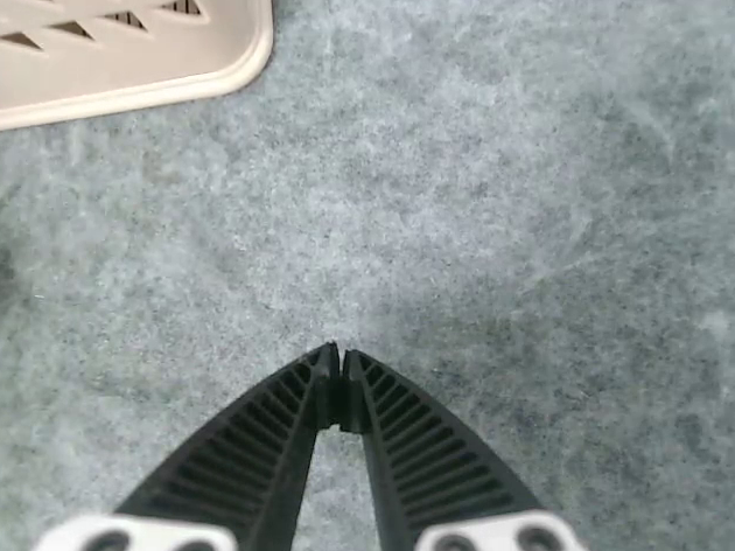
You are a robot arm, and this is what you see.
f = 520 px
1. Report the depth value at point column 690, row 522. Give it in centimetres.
12.5 cm
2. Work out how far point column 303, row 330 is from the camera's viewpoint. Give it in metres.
0.153 m
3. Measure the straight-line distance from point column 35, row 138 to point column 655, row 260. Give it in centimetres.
19.8 cm
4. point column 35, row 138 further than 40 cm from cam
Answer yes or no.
No
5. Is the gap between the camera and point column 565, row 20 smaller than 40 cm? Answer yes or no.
Yes
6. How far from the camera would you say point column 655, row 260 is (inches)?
5.5 in
